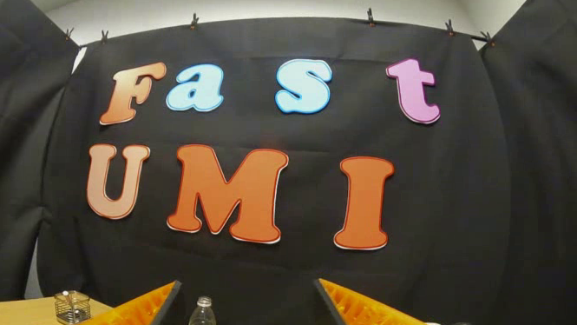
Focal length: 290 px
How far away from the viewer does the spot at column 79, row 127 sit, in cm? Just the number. 91.8
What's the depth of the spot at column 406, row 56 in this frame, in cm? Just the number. 93.1
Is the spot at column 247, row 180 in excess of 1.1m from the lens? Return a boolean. False
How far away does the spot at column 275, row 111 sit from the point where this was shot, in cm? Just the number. 87.6
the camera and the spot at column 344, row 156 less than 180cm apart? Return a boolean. True
